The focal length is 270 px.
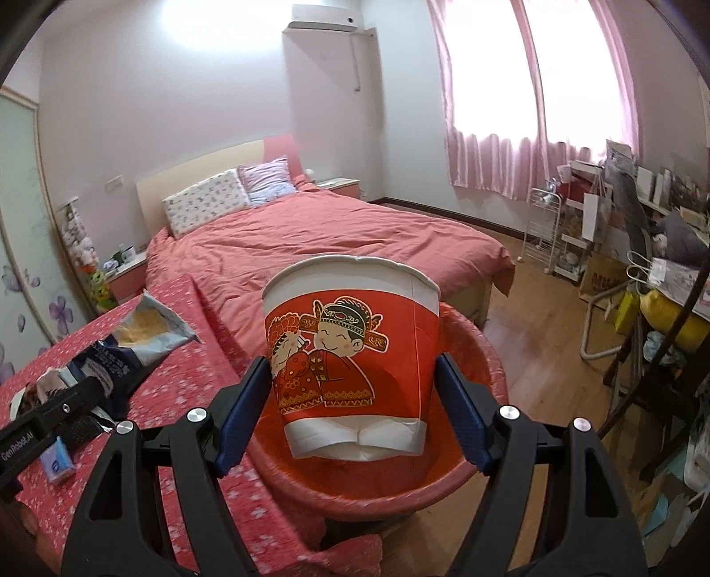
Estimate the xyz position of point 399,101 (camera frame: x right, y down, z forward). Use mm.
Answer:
(454, -1961, 2343)

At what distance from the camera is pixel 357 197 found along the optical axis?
2455 mm

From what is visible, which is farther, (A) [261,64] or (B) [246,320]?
(A) [261,64]

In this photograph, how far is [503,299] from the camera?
1.399 meters

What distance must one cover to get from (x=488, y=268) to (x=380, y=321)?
100.8 cm

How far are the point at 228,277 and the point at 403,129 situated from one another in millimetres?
2417

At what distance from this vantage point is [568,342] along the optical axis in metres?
1.032

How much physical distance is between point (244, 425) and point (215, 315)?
1.729 feet

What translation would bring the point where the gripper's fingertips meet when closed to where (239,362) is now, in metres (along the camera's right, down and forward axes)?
(-0.258, 0.125, 0.425)

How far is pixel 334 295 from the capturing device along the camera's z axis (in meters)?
0.106

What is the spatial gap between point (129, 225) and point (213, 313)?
1.952 m

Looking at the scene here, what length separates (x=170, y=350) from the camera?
0.139m

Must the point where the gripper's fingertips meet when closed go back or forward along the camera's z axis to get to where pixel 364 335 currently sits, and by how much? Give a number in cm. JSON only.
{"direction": "back", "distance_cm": 3.2}

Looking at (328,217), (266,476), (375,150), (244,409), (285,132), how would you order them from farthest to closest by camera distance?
(375,150) > (285,132) > (328,217) > (266,476) > (244,409)

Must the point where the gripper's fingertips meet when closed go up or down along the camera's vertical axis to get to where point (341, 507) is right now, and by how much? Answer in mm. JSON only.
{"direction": "down", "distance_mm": 118}

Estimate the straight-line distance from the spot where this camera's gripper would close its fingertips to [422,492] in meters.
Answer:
0.118

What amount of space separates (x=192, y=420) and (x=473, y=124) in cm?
249.1

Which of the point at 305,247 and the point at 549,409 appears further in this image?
the point at 305,247

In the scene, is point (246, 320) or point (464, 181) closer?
point (246, 320)

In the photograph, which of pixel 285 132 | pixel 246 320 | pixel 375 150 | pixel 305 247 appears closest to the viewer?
pixel 246 320

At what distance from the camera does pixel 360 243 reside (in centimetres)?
111.9

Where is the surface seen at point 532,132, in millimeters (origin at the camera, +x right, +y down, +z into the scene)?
(1305, -1160, 1454)

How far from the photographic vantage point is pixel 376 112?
260.2 cm

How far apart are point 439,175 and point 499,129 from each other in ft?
2.758

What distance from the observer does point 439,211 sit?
2617mm

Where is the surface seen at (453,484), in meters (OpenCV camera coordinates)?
(0.071, 0.140, 0.152)

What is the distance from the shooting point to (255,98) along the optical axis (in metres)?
1.847
